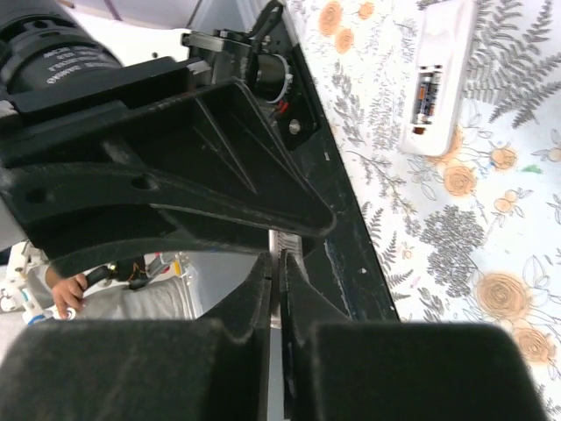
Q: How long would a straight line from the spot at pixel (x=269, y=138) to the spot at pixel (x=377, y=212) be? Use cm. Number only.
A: 25.2
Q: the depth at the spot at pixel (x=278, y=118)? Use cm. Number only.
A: 50.2
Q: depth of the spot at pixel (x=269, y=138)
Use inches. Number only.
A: 6.3
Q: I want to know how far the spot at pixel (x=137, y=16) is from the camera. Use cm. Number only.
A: 66.1
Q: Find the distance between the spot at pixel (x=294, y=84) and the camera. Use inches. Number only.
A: 18.5
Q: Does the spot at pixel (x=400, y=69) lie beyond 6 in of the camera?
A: Yep
